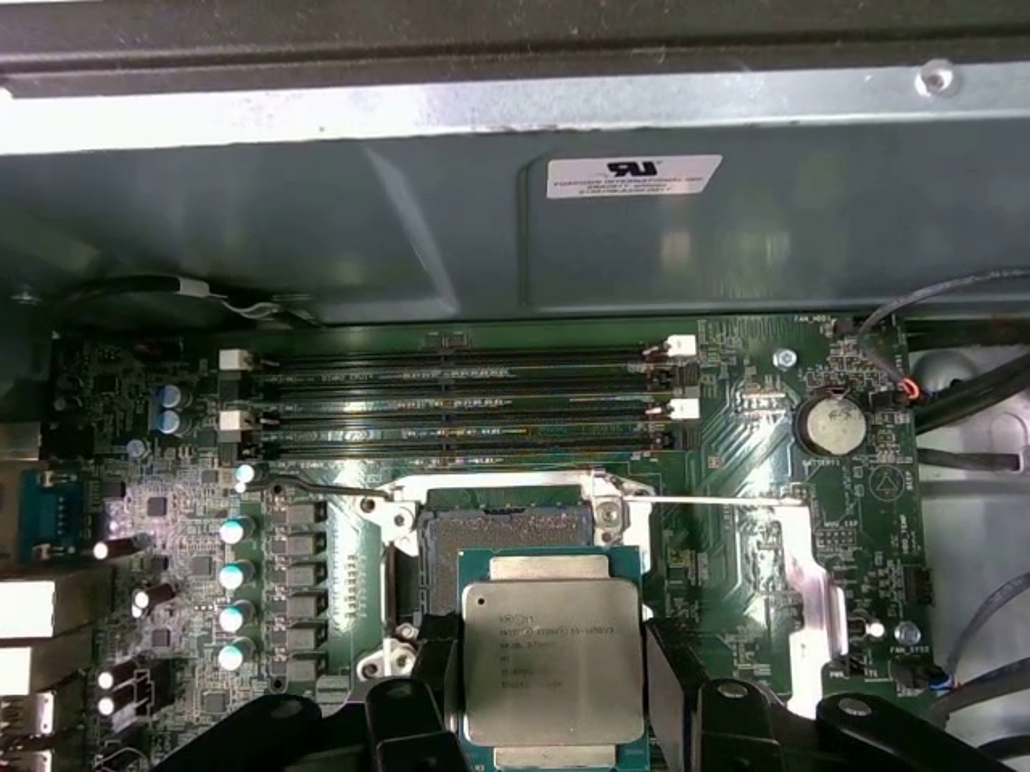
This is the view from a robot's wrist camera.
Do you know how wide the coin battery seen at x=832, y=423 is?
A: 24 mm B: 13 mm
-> A
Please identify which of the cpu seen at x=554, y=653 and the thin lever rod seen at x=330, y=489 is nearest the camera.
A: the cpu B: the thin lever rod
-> A
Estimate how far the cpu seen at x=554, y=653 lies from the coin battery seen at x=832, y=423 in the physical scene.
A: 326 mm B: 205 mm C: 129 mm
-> C
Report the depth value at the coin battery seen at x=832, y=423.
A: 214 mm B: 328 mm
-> A
